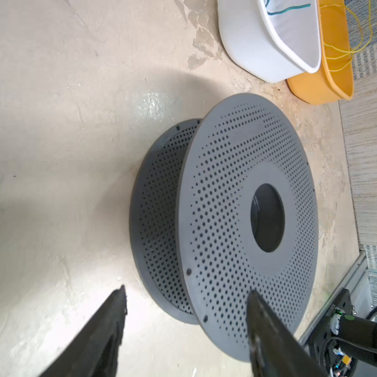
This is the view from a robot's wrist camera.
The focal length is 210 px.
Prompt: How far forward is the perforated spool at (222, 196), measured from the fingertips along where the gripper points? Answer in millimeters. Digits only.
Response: 63

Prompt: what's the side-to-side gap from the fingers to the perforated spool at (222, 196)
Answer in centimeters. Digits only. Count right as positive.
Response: 2.6

